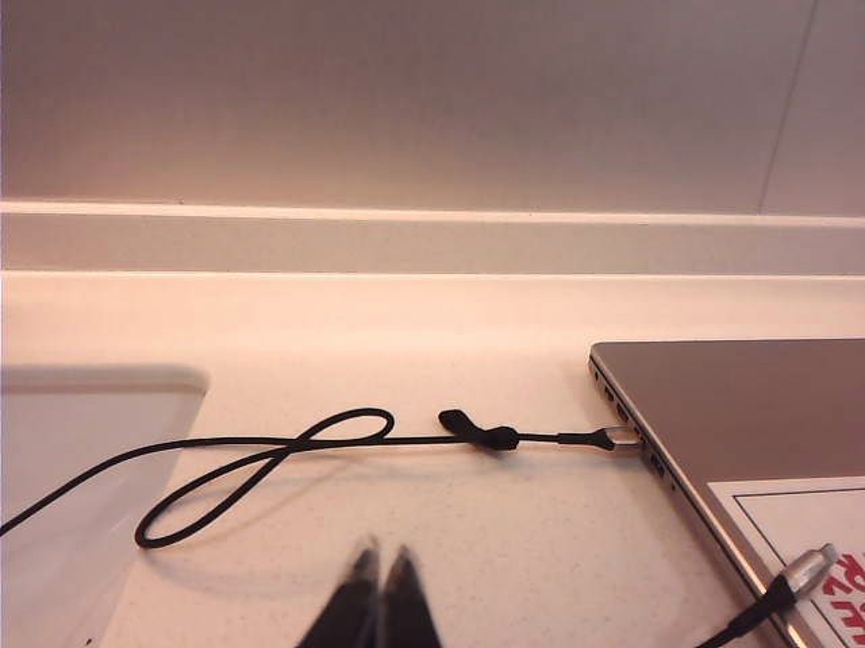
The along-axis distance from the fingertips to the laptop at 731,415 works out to 188mm.
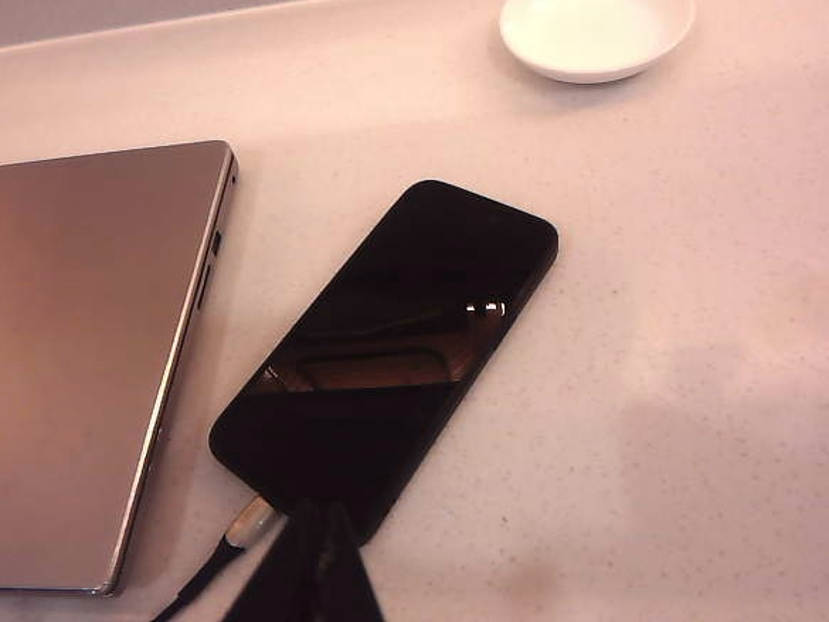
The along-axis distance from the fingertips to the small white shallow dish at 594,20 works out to 336mm.
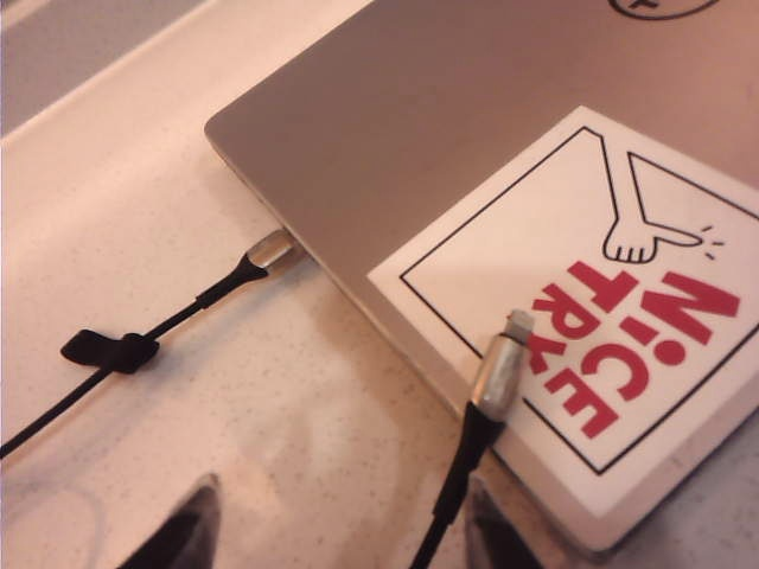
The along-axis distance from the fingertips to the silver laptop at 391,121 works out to 145mm.
